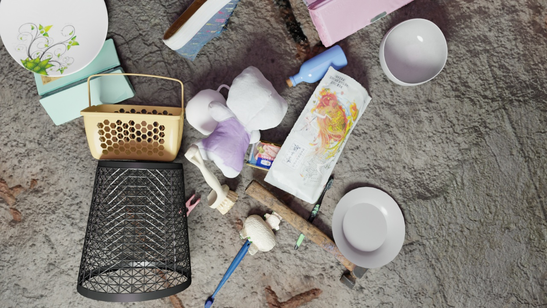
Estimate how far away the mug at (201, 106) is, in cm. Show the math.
Opposite edges: (223, 84), (202, 134)
Real size across the line of sight ≈ 11.4 cm
Size in the image = √((223 - 202)² + (134 - 84)²) = 54 px
Focal length ≈ 390 px
Depth = focal length × real size / size in the image = 390 × 11.4 / 54 = 82.3 cm
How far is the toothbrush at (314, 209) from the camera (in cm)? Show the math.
Opposite edges: (333, 175), (295, 249)
Real size across the line of sight ≈ 18.5 cm
Size in the image = √((333 - 295)² + (249 - 175)²) = 83 px
Depth = focal length × real size / size in the image = 390 × 18.5 / 83 = 86.9 cm
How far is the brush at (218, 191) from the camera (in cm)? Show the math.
Opposite edges: (184, 154), (230, 208)
Real size across the line of sight ≈ 13.9 cm
Size in the image = √((230 - 184)² + (208 - 154)²) = 71 px
Depth = focal length × real size / size in the image = 390 × 13.9 / 71 = 76.4 cm
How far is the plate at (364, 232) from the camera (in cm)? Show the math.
Opposite edges: (368, 186), (368, 268)
Real size across the line of sight ≈ 17.9 cm
Size in the image = 268 - 186 = 82 px
Depth = focal length × real size / size in the image = 390 × 17.9 / 82 = 85.1 cm
